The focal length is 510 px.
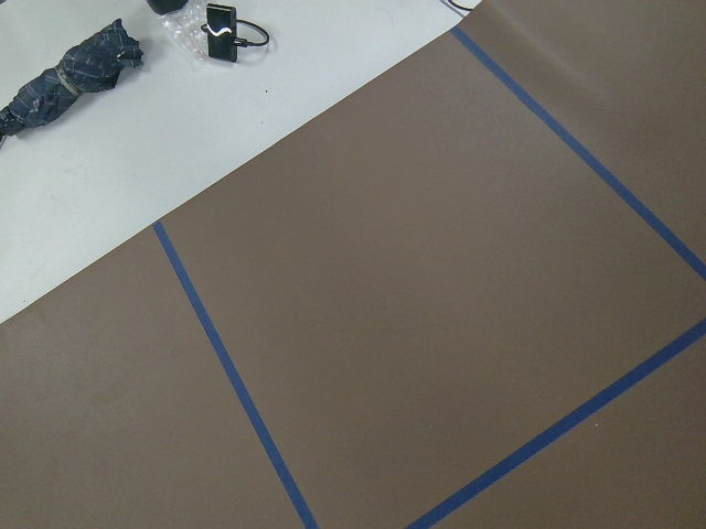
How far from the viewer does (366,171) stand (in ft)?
1.780

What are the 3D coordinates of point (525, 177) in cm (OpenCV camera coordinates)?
(16.9, -8.8, 50.6)

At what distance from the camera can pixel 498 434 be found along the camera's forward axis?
431 millimetres

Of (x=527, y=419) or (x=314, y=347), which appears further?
(x=314, y=347)

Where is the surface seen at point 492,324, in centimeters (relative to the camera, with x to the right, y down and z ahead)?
(12.5, 5.2, 46.3)

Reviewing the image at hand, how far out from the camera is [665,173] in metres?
0.480

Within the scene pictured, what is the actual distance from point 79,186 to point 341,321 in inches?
19.30

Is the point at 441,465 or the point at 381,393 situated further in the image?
the point at 381,393

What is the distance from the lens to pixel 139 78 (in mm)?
794

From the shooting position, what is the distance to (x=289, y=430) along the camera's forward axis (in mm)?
466

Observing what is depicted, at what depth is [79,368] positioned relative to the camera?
52.7cm

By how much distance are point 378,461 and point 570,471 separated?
0.156m

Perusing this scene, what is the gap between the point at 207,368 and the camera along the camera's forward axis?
0.501 meters

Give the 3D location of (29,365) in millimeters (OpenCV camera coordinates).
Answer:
(-342, 103, 540)

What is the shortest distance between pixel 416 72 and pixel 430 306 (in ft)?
0.893

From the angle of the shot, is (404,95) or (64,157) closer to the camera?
(404,95)

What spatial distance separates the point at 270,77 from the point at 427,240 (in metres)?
0.398

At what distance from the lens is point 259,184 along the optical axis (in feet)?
1.845

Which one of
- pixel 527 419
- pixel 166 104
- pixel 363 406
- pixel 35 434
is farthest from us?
pixel 166 104

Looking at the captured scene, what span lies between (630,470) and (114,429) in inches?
18.14

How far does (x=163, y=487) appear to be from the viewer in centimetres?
47.0

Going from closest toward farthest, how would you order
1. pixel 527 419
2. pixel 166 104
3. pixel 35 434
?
1. pixel 527 419
2. pixel 35 434
3. pixel 166 104

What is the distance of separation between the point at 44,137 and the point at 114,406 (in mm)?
503
